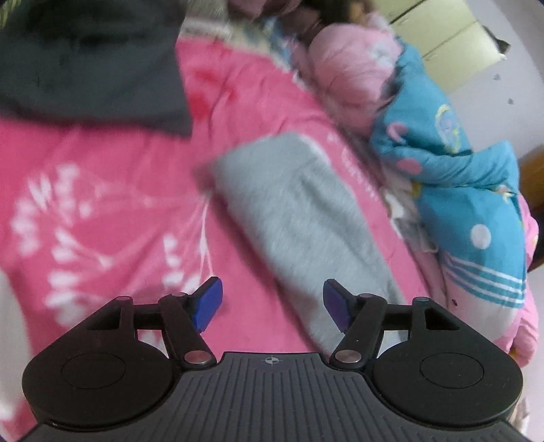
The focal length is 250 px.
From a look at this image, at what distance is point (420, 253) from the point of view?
0.585 m

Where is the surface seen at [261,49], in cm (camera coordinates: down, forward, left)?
(-43.3, 52.8, 2.9)

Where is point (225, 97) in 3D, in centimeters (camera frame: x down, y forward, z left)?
(-18.2, 33.4, 6.9)

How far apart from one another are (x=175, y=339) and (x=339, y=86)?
66.2 cm

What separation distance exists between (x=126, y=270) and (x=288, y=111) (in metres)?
0.396

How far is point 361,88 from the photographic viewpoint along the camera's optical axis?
1.740ft

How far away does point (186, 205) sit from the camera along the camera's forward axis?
217 millimetres

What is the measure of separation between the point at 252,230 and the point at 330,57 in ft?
1.847

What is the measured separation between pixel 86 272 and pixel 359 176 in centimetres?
54.0

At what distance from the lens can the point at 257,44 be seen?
51.7 cm

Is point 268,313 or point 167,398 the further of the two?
point 268,313

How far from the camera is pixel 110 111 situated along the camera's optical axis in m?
0.172

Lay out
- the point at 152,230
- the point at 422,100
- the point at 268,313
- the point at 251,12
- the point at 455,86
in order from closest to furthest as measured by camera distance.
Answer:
the point at 152,230, the point at 268,313, the point at 251,12, the point at 422,100, the point at 455,86

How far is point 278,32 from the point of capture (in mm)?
571

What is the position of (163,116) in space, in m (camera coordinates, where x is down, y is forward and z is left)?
(-0.107, 0.223, 0.110)

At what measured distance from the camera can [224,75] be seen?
1.190 feet

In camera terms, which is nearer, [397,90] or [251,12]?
[251,12]

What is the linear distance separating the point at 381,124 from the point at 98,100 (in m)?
0.547

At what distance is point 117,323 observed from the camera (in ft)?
0.258

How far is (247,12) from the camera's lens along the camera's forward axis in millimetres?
417

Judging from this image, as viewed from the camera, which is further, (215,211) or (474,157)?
(474,157)

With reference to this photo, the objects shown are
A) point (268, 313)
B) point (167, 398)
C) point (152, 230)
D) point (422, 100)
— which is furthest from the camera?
point (422, 100)

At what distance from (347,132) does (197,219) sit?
516 mm
